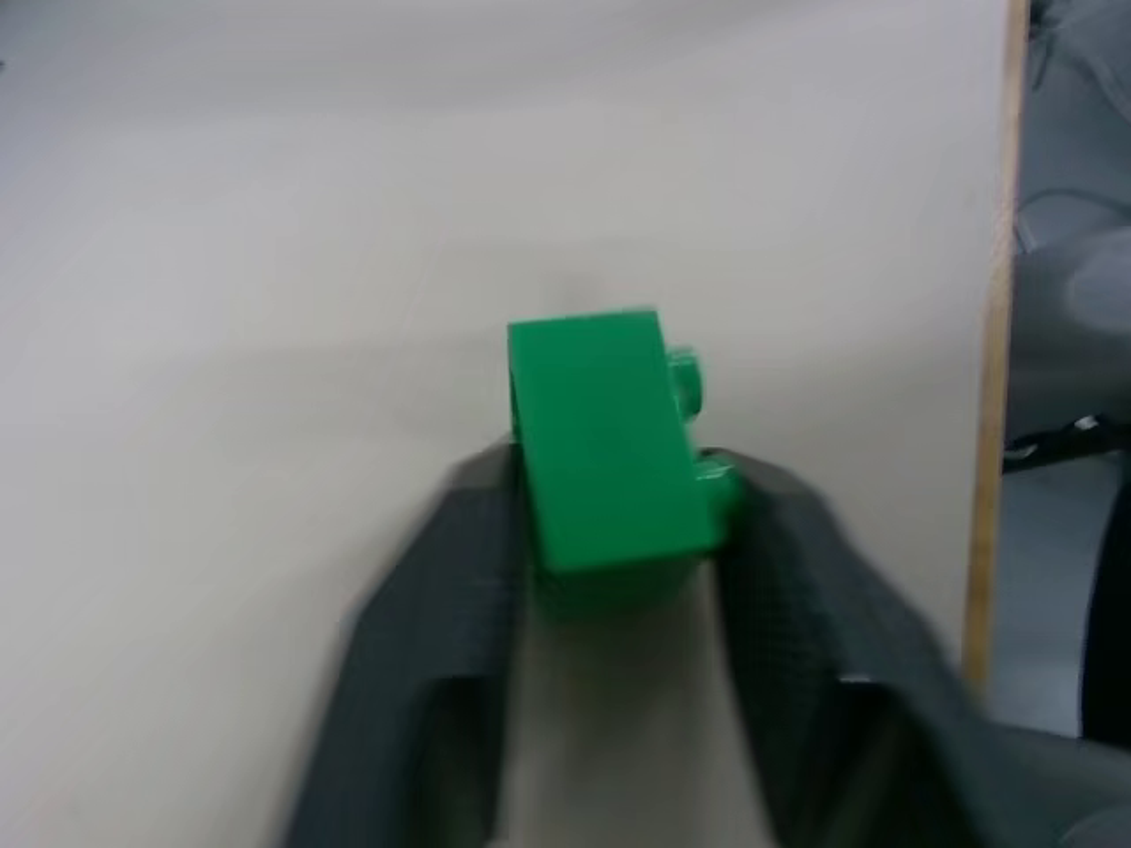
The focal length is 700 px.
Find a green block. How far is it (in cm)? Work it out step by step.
Location: (626, 513)
Edge pixels: (527, 472), (693, 449)
Span in the image = sqrt((693 - 527)**2 + (472 - 449)**2) = 168 px
Real span ~ 2.0 cm
Distance = focal length * real span / span in the image = 700 * 2.0 / 168 = 8.3 cm
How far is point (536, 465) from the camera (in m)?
0.082
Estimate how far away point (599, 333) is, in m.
0.089
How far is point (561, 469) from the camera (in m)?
0.081
